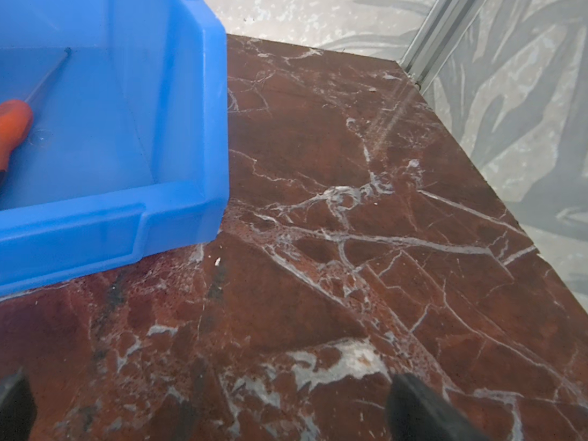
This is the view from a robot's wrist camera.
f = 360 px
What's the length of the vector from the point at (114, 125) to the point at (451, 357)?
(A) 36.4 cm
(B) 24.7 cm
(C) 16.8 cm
B
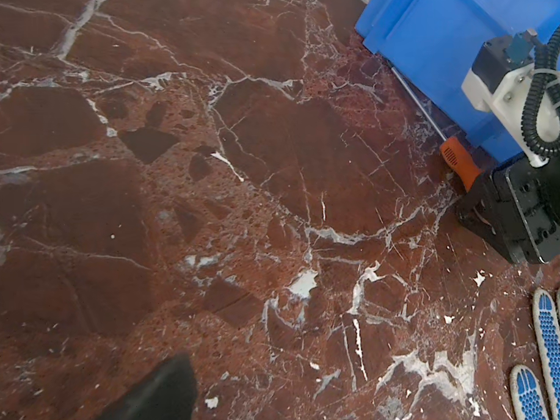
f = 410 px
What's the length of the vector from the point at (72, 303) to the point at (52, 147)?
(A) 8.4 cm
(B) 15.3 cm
A
